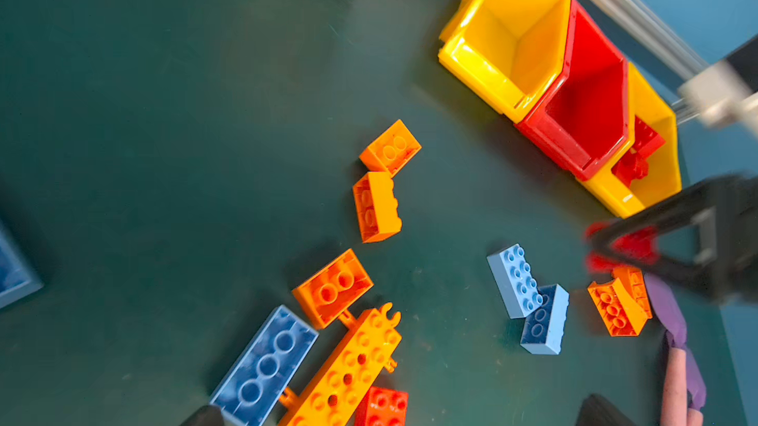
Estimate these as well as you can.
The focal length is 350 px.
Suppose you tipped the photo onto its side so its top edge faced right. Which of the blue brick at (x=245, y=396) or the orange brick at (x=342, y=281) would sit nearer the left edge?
The blue brick
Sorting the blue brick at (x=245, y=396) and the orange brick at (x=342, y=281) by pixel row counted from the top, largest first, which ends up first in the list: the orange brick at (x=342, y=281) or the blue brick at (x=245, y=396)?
The blue brick
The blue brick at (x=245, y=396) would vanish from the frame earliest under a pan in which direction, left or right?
Right
